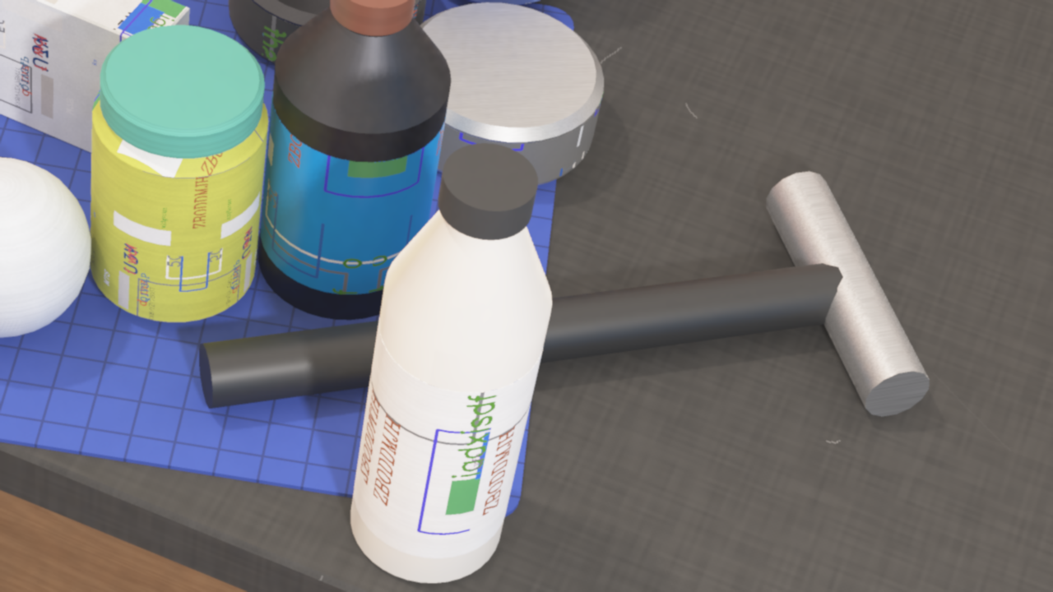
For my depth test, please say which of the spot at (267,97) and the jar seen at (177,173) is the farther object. The spot at (267,97) is further away.
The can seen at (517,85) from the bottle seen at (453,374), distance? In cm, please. I'd say 24.5 centimetres.
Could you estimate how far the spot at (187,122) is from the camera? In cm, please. Somewhere near 85.0 centimetres.
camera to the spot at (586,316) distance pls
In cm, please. 92.4 centimetres or so.
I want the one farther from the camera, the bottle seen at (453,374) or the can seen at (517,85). That's the can.
